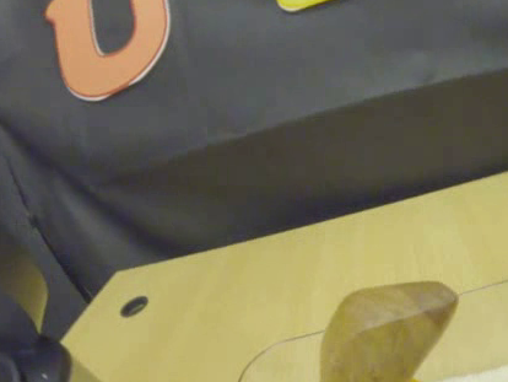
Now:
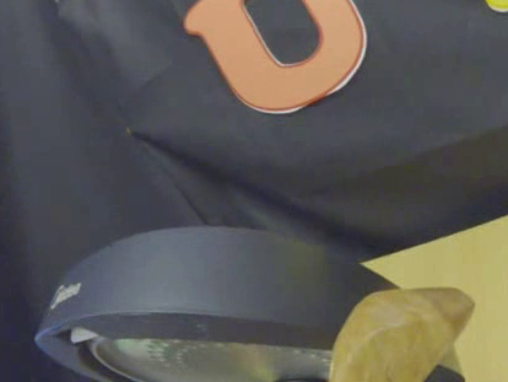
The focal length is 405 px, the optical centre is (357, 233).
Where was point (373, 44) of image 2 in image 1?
[173, 40]
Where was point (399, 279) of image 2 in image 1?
[153, 278]
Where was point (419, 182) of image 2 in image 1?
[195, 183]
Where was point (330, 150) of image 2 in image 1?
[122, 142]
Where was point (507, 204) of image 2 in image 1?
[283, 217]
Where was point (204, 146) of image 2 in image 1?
[31, 128]
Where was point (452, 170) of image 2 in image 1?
[226, 172]
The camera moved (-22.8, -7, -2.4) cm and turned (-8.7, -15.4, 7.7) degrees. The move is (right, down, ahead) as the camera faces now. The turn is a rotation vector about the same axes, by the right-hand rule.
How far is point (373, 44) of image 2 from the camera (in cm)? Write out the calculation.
Match in image 1: (173, 40)
Lens distortion: too large to triangulate
Depth by eye: about 56.9 cm
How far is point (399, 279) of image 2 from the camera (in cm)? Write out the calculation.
Match in image 1: (153, 278)
Lens distortion: too large to triangulate
Depth by eye: about 69.9 cm
